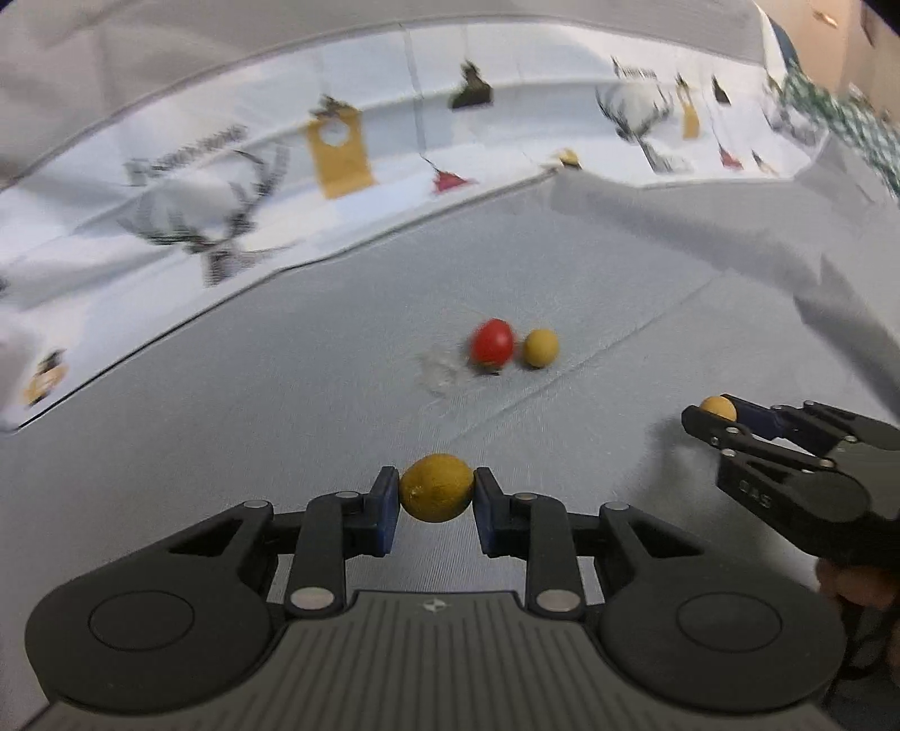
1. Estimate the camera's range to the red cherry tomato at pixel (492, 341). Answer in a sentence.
From the viewpoint of this photo, the red cherry tomato at pixel (492, 341) is 272 mm away.
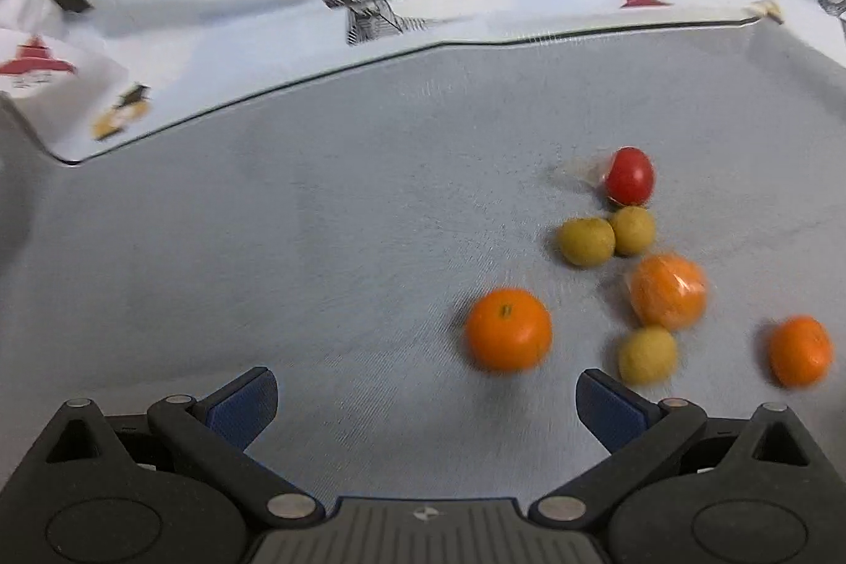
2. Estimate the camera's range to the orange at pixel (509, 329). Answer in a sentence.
From the viewpoint of this photo, the orange at pixel (509, 329) is 188 mm away.
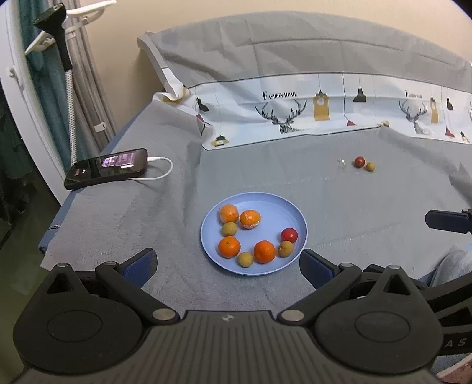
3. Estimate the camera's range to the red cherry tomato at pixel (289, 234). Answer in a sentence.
From the viewpoint of this photo, the red cherry tomato at pixel (289, 234) is 381 mm away.
